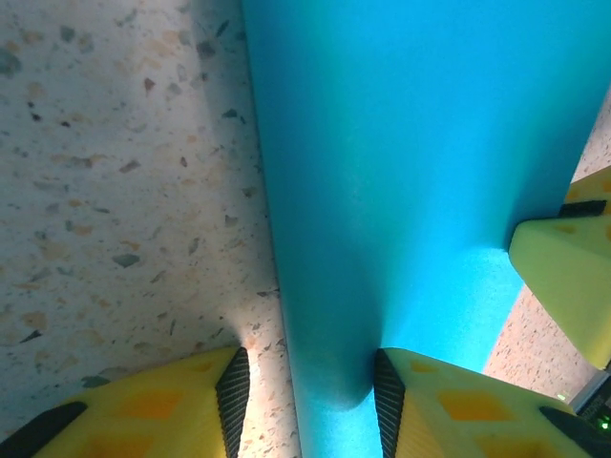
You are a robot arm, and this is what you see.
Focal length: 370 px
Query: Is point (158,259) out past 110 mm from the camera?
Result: No
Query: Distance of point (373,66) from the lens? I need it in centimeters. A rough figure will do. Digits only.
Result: 7
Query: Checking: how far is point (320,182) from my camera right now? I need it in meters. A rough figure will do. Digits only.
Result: 0.07
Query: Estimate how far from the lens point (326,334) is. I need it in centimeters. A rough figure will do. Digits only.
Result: 9
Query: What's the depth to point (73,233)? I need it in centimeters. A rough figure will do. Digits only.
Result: 6
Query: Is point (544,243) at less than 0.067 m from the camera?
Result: No
